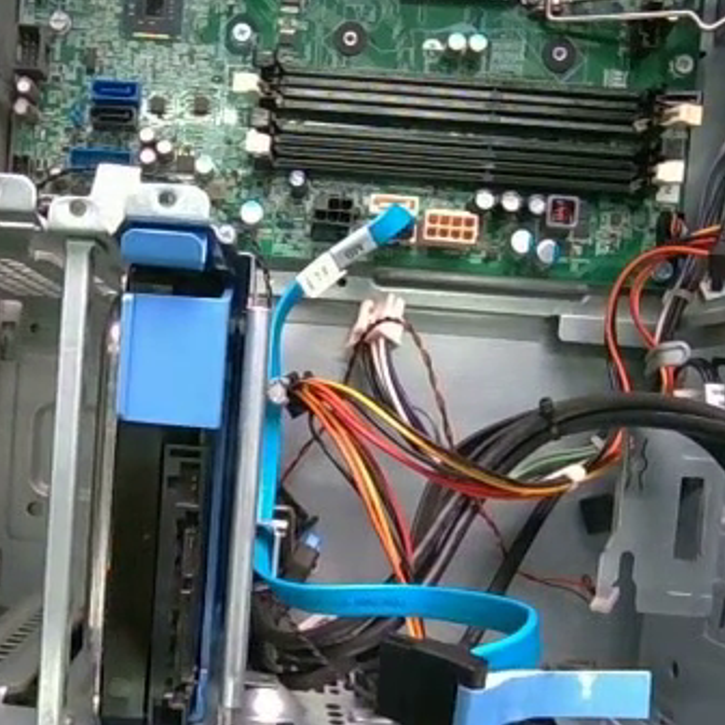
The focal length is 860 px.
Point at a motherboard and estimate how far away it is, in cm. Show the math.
Location: (324, 70)
Edge pixels: (17, 71), (687, 107)
Size in the image = sqrt((687 - 17)^2 + (107 - 71)^2) = 671 px
Physical size ≈ 23.0 cm
Distance from the camera = focal length * physical size / size in the image = 860 * 23.0 / 671 = 29.5 cm
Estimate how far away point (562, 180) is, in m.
0.298
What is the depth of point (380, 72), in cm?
30.0
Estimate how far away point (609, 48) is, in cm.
30.2
